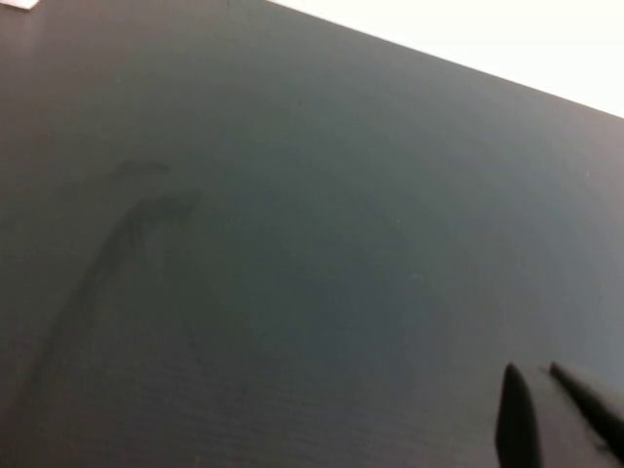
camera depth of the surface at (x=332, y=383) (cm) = 19.5
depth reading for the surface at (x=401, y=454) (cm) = 18.8
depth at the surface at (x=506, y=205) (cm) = 30.8
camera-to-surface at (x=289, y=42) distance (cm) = 36.9
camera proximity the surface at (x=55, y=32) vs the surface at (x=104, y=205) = surface at (x=104, y=205)
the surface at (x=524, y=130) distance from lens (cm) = 37.9
